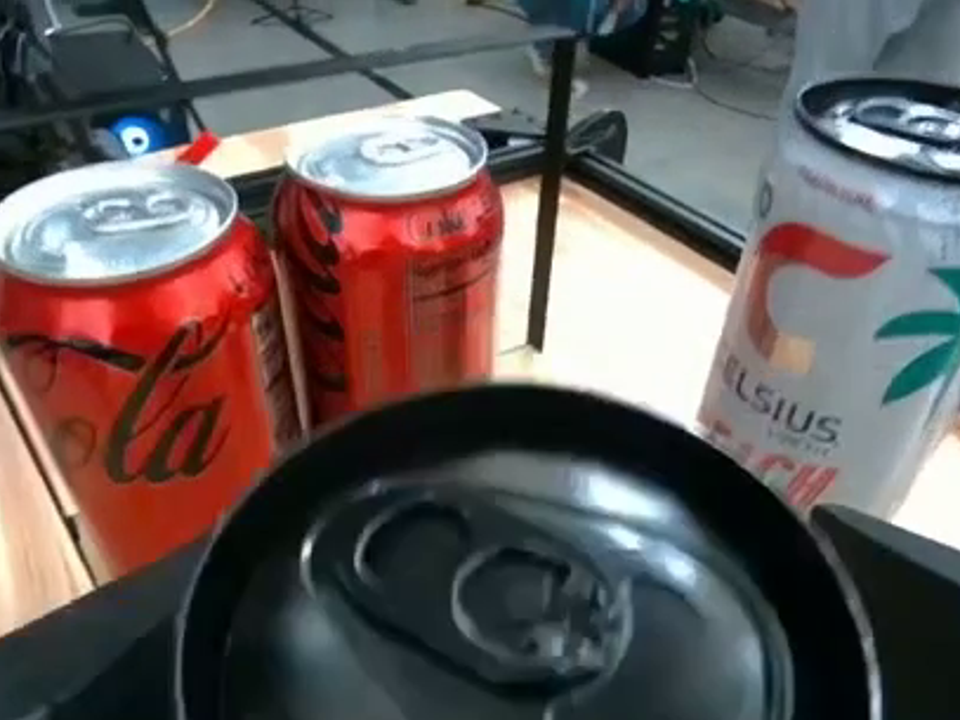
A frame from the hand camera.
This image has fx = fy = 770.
**Adding atmospheric haze in post, where far objects fade toward gray, which of the black lid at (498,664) or the red can at (130,277) would keep more of its original color?**
the black lid

**With the camera looking straight north, which compass direction, west or east, leads from the black lid toward the red can at (130,277)?**
west

**Would the black lid need a longer hook than the silver can at (916,182) to pull it in to the camera?**
no

**If y increases upward from the bottom of the image, is the y of the black lid minus the y of the red can at (130,277) negative or positive?**
negative

**Someone behind the camera is looking at the black lid. Which way should they turn their head to see the silver can at (916,182), right or left?**
right

**Which direction in the picture, left or right, would the silver can at (916,182) travel if it were pushed directly away from the gripper?**
right

